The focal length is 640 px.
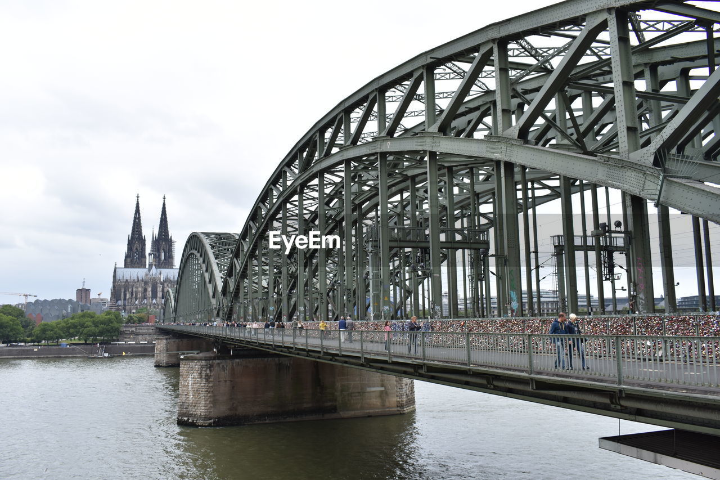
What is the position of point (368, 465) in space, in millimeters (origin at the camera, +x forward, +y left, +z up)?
(27938, -354, -9786)

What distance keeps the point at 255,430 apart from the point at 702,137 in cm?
2659

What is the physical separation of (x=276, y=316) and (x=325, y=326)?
75.3 ft

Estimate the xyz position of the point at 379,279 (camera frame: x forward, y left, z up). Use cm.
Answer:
(3172, -98, -194)

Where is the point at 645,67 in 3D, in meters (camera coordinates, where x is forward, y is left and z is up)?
(24.81, -11.00, 6.65)

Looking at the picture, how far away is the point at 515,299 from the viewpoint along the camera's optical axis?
2239 centimetres

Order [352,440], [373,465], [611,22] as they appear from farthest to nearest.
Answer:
[352,440] > [373,465] > [611,22]

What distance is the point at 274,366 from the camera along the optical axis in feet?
127

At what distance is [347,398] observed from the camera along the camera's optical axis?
39438 millimetres

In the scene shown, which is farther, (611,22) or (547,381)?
(611,22)

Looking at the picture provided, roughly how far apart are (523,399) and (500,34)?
13737mm

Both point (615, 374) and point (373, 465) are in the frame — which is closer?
point (615, 374)

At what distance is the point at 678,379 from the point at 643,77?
65.3 ft

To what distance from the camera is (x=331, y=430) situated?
35.8 m

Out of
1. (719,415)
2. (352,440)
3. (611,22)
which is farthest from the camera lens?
(352,440)

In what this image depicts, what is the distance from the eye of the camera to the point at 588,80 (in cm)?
2800

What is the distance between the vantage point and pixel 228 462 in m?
29.5

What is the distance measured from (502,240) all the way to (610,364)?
2078 cm

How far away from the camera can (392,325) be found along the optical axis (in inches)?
970

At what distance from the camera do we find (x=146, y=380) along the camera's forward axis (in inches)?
2719

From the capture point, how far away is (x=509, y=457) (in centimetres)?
2736

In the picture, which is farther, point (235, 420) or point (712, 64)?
point (235, 420)

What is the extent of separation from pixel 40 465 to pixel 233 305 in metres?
47.6
